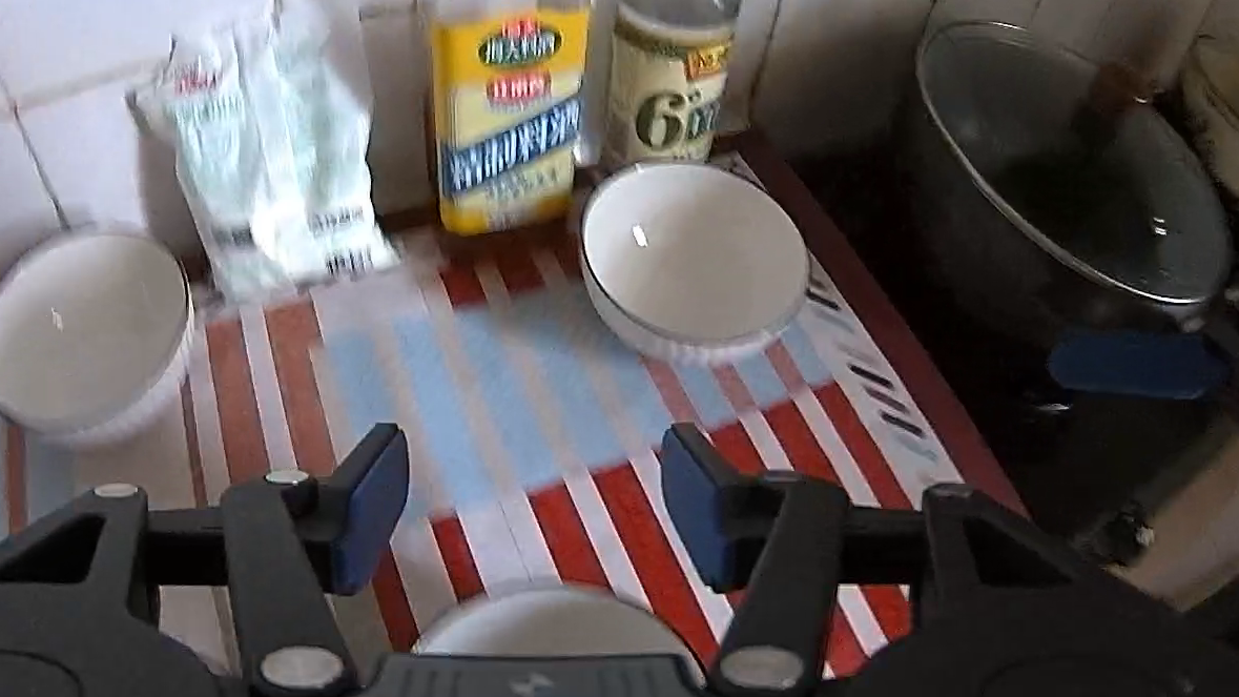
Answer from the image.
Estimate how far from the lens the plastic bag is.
37.0 cm, roughly.
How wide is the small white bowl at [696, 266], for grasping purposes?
Just about 11.7 cm.
